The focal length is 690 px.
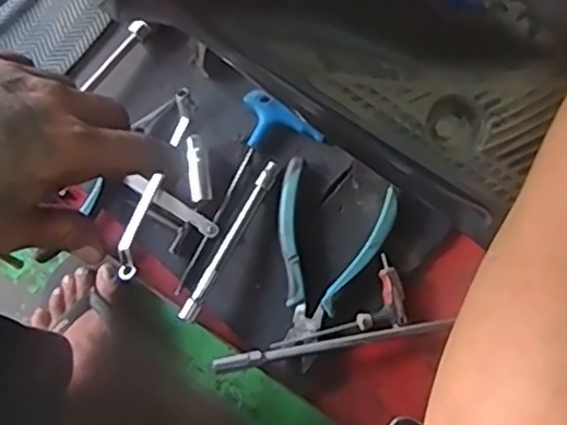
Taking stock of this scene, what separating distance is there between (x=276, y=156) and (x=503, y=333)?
0.411m

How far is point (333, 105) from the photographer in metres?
0.337

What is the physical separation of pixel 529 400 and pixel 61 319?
0.620 m

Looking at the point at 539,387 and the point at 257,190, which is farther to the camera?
the point at 257,190

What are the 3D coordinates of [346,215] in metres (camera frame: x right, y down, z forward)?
(0.060, 0.003, 0.645)

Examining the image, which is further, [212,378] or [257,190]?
[212,378]

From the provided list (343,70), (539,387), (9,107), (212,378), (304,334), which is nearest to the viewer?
(539,387)

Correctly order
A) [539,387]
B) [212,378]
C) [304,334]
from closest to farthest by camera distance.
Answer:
1. [539,387]
2. [304,334]
3. [212,378]

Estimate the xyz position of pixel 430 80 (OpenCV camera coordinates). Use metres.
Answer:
(0.074, -0.066, 0.342)

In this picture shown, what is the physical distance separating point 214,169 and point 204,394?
0.883 ft

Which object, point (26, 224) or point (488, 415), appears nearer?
point (488, 415)

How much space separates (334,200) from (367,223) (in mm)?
39

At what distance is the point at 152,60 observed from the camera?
27.55 inches

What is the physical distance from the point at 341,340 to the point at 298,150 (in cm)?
18.4

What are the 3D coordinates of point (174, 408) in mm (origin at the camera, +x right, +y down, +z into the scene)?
(-122, 219, 772)

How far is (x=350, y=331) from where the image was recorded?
0.605 metres

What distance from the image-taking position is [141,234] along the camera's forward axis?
650 mm

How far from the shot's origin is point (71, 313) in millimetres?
767

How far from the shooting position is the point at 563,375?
0.808ft

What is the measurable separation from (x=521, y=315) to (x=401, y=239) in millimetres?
360

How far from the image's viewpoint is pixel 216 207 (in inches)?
25.69

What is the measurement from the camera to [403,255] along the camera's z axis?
24.50 inches

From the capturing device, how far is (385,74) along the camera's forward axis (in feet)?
1.105
